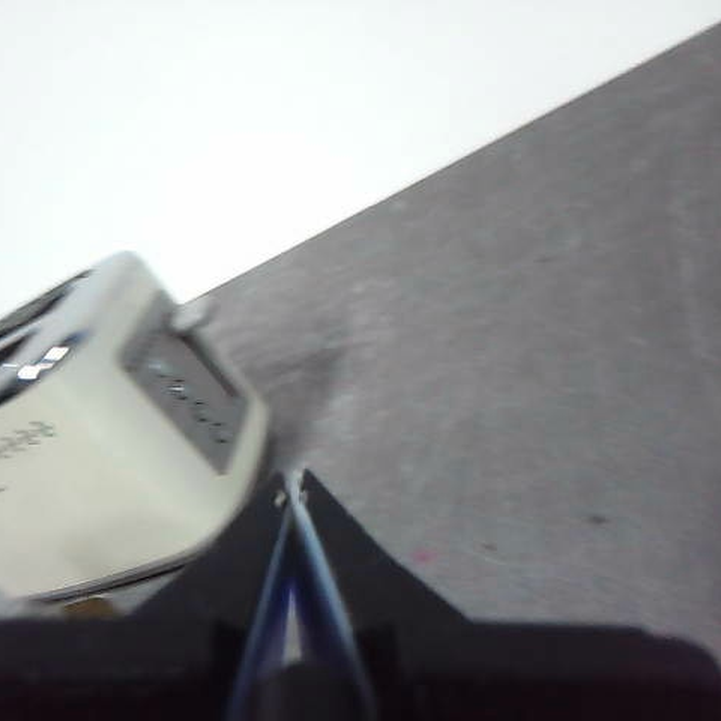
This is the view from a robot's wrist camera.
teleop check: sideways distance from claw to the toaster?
left: 12.7 cm

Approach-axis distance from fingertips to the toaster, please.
25.0 cm

